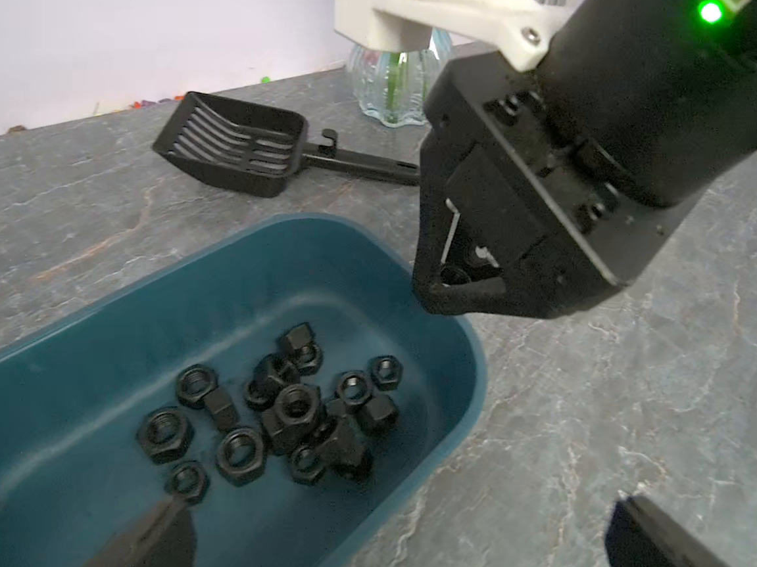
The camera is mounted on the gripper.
Would the gripper still be short of the black nut at [166, 431] after advancing 0.08 m in the direction it points? (Y/N) Answer: Y.
In the direction the gripper is pointing, how far off is the shallow teal-blue plastic storage box at [4, 473]? A rough figure will do. Answer: About 0.09 m.
Lateral offset, tool tip to the black nut at [166, 431]? A rough figure will do. Answer: Left 0.12 m.
Left or right: which way must the jaws travel to line up with the shallow teal-blue plastic storage box at [4, 473]? Answer: Left.
